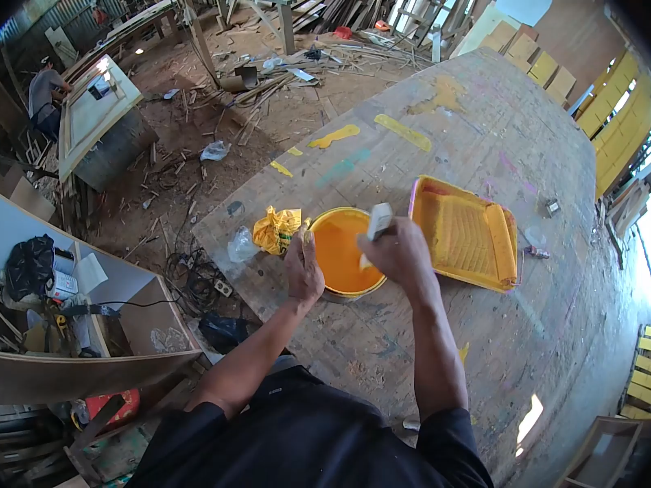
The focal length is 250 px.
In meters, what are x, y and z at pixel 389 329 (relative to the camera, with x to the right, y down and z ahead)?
(0.171, 0.224, 0.617)

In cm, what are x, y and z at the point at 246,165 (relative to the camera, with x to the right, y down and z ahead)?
(-55.0, -56.1, 165.5)

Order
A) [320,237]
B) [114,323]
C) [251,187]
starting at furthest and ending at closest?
[114,323] → [251,187] → [320,237]

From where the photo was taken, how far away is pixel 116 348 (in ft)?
4.016

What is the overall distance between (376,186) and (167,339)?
4.669 ft

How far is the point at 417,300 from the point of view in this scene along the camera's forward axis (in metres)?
0.315

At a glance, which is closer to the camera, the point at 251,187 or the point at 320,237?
the point at 320,237

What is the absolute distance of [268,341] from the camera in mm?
403

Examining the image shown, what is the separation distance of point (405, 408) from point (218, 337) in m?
1.095

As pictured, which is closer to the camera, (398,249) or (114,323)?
(398,249)

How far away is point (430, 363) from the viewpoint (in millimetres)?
320

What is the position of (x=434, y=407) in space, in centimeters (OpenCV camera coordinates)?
(18.3, 26.5, 31.9)

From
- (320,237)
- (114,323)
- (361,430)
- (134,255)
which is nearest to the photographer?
(361,430)

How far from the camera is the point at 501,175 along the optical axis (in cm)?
77.4

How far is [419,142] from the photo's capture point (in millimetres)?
804

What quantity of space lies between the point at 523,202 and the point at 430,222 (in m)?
0.480

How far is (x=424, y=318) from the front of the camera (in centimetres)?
31.5

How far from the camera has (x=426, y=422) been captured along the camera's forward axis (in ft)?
0.993

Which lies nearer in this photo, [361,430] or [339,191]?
[361,430]

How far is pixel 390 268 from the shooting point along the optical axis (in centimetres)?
33.7

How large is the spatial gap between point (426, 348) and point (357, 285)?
10.32 inches

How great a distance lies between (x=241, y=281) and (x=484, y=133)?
1102mm

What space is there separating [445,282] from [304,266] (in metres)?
0.437
